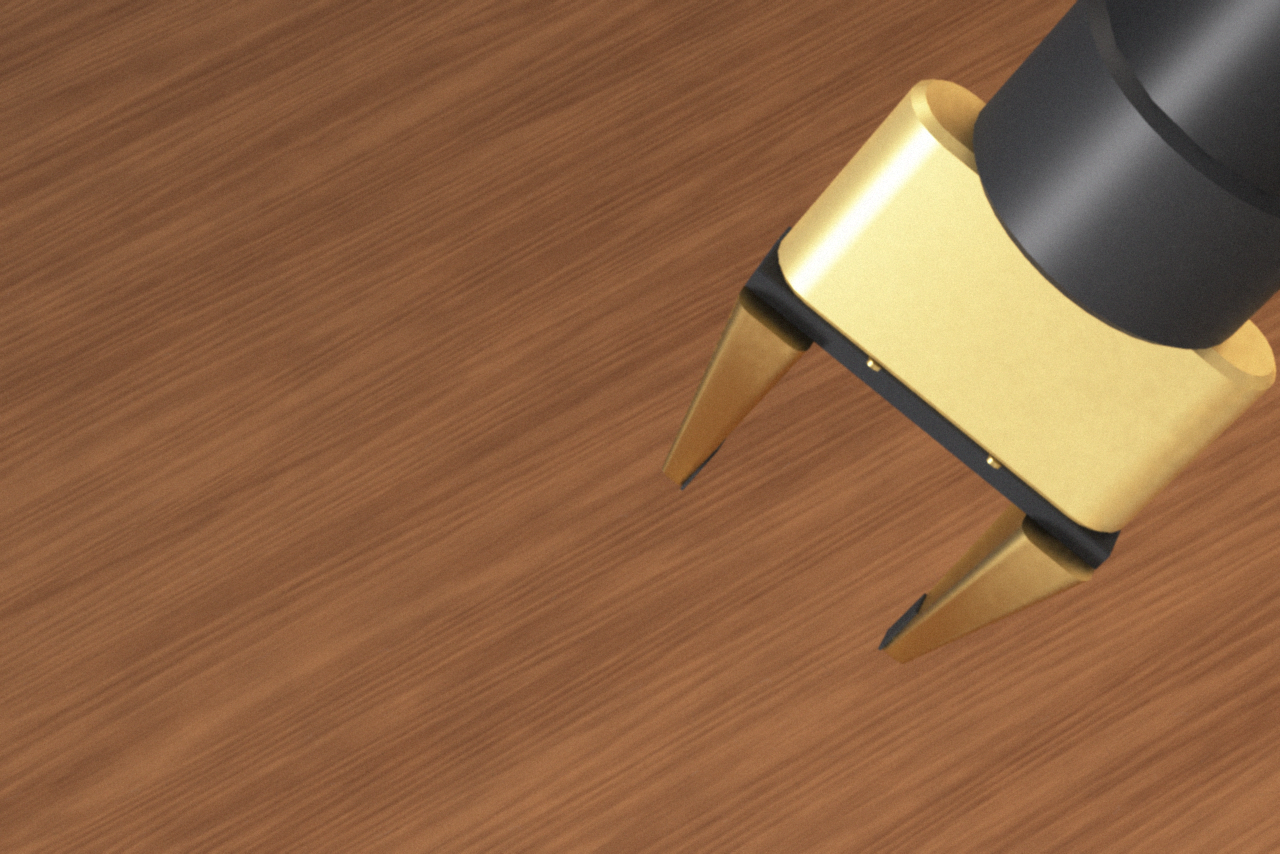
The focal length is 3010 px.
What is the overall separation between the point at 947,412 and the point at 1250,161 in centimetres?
10.2

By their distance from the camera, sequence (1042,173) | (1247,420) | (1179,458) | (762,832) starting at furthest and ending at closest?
(1247,420)
(762,832)
(1179,458)
(1042,173)

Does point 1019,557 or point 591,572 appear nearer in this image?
point 1019,557

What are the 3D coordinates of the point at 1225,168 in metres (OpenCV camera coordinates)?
(0.113, -0.050, 0.582)

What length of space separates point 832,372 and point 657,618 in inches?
9.25

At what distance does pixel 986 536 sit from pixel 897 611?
119.6 cm

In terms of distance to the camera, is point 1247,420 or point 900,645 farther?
point 1247,420

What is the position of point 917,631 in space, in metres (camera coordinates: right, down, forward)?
(0.064, 0.047, 0.694)

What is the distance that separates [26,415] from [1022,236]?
1.643 meters

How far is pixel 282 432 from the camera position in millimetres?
2100

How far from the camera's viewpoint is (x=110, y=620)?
2.003 meters

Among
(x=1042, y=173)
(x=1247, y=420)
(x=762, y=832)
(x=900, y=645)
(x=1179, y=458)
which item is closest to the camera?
(x=1042, y=173)

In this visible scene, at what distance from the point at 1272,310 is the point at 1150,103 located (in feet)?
4.762

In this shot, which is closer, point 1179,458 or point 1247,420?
point 1179,458

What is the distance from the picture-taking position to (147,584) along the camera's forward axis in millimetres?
2020

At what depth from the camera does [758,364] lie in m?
0.663

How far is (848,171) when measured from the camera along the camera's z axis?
0.644m

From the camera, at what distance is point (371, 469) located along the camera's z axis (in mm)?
2057

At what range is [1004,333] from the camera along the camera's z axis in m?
0.641

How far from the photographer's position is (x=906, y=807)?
1770mm

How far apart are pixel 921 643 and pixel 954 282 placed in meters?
0.099

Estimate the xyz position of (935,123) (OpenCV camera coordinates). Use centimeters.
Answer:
(6.1, -6.3, 62.5)

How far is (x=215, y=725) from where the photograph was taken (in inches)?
75.58
